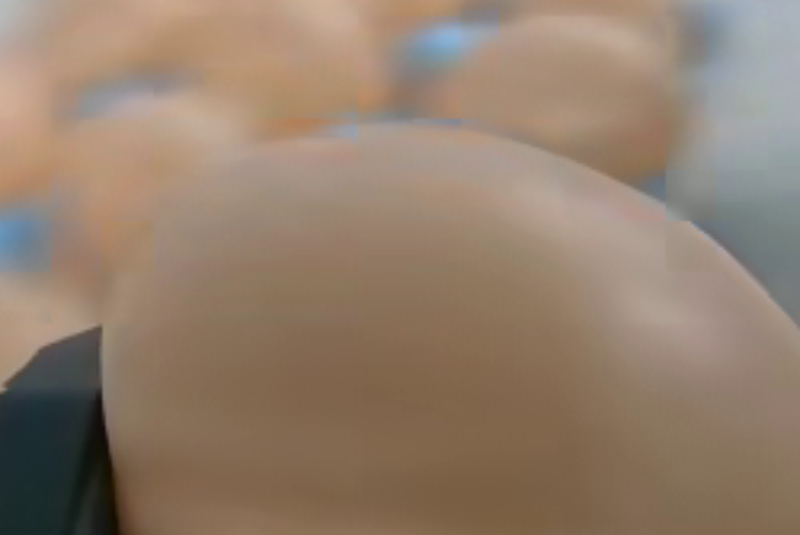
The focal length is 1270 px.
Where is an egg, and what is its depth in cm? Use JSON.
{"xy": [584, 88], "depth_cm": 23.8}
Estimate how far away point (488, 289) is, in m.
0.070
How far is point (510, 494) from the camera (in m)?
0.068
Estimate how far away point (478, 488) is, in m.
0.068
